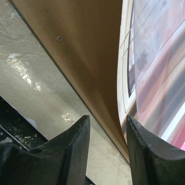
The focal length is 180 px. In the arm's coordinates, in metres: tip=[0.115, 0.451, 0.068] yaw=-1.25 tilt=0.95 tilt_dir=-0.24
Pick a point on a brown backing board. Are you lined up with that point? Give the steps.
Brown backing board: at (77, 37)
Spot straight below the gripper: (83, 112)
Offset right in the image ≈ -0.010 m
Offset up in the image ≈ 0.074 m
Image right, in the arm's axes = (cos(yaw), sin(yaw)) = (cos(-1.25), sin(-1.25)) = (0.315, -0.949)
Image up, in the arm's axes = (-sin(yaw), cos(yaw)) = (0.949, 0.315)
Move = offset right × image right + offset up × image up = -0.010 × (0.315, -0.949) + 0.074 × (0.949, 0.315) = (0.067, 0.033) m
Goal = tip + move = (0.115, 0.451) + (0.067, 0.033) = (0.182, 0.484) m
Distance to move = √(0.067² + 0.033²) = 0.075 m
Lined up (within 0.02 m)? 0.075 ≥ 0.02, so no
